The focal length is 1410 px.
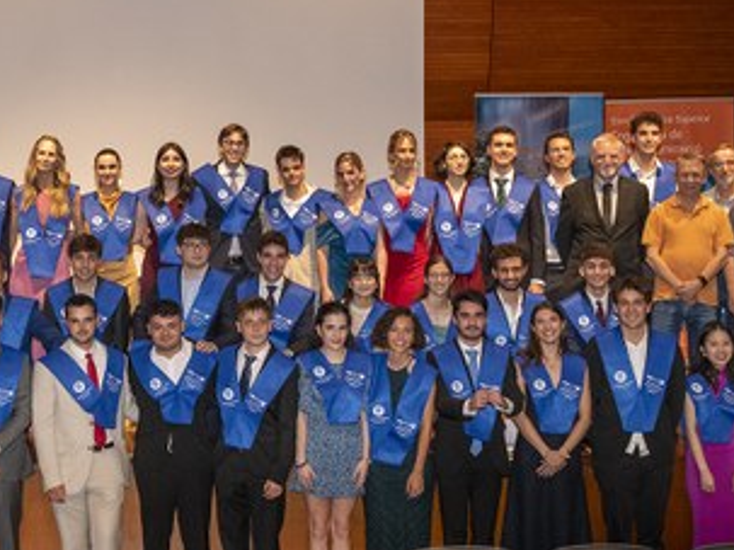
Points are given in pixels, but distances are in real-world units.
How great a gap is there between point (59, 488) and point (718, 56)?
7003mm

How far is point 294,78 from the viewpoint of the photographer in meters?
10.2

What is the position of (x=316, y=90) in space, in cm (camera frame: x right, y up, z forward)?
(-37, 134, 1021)

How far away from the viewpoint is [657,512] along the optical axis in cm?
693

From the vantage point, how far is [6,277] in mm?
7730

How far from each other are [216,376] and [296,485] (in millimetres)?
669

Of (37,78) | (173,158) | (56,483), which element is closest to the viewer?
(56,483)

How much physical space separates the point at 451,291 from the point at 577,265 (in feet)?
2.47

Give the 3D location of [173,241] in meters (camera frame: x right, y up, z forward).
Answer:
(-1.09, 0.19, 7.84)

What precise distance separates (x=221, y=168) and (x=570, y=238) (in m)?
1.98

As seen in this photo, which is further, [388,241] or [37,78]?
[37,78]

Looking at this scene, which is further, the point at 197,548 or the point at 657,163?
the point at 657,163

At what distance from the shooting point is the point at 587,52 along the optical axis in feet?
36.9

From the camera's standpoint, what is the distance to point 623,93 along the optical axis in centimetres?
1143

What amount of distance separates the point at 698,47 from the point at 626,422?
17.7 ft

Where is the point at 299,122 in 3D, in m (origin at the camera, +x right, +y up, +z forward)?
(-0.49, 1.11, 10.21)

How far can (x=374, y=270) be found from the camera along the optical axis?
22.9 feet

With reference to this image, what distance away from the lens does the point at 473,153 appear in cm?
1071

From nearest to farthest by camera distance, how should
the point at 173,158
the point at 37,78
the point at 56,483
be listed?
the point at 56,483, the point at 173,158, the point at 37,78

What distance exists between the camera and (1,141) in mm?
9905

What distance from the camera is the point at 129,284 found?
796cm

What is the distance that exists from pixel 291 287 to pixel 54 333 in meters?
1.25

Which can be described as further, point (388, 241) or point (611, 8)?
point (611, 8)
